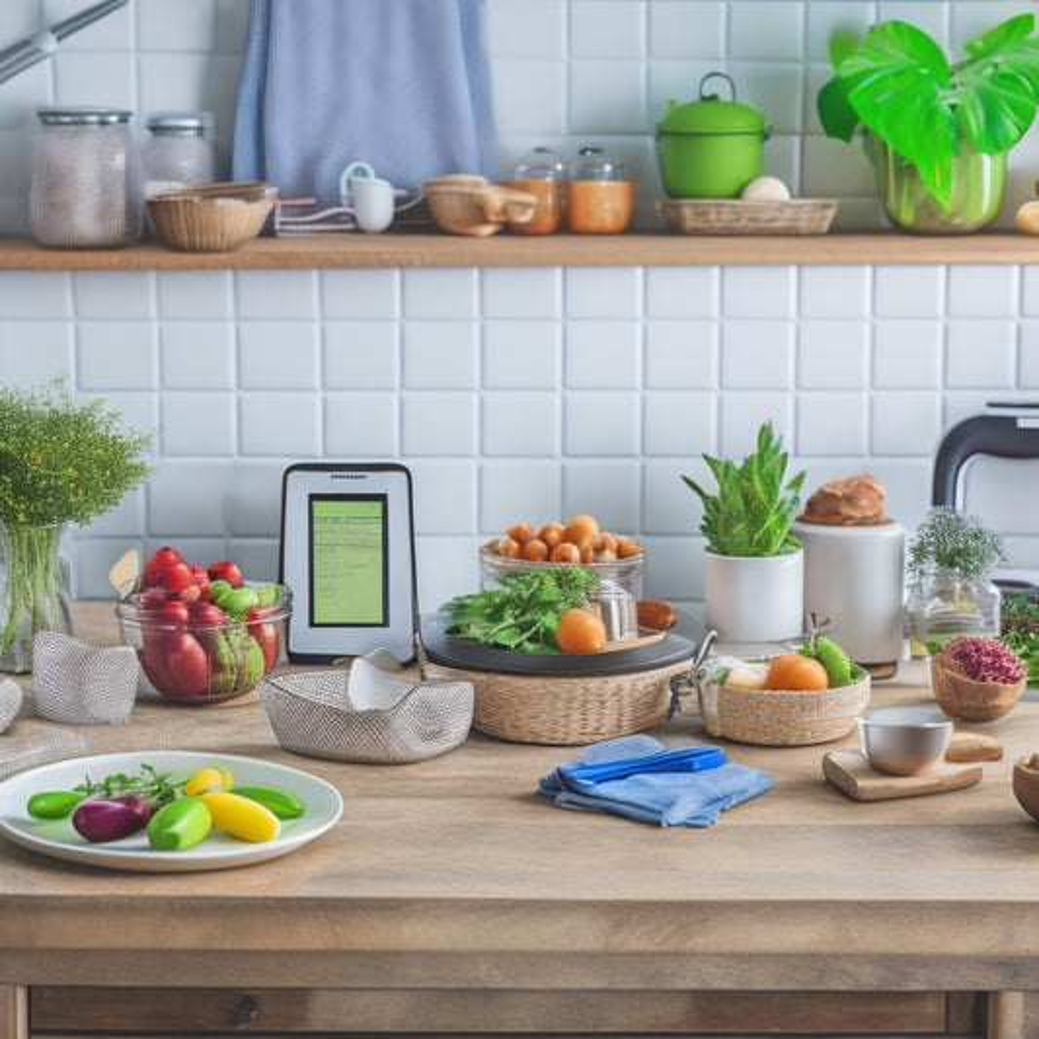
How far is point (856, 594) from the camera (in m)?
2.34
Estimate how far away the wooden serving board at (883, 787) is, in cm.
189.4
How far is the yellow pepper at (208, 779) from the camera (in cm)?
178.1
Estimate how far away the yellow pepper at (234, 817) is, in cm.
169.8
